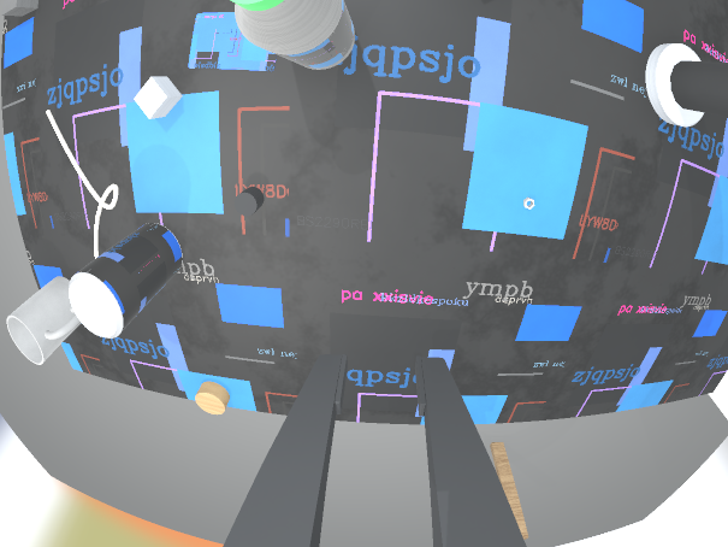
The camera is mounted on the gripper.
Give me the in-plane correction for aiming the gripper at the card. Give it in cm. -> left 14.0 cm / up 12.7 cm
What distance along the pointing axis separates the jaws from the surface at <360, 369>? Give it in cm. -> 24.1 cm
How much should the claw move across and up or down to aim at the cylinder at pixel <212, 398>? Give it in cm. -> left 22.7 cm / down 27.2 cm
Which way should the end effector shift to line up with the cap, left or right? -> left
